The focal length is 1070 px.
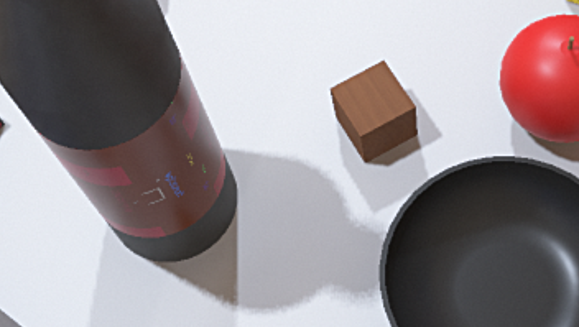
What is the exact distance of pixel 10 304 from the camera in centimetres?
62.4

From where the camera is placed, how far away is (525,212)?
0.595m

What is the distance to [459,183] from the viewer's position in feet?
1.941

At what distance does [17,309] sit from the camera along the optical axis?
623 millimetres

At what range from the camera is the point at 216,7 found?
692 mm

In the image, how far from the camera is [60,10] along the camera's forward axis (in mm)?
423

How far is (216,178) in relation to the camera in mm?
580

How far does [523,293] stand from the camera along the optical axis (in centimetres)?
58.1

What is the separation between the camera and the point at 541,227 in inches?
23.33
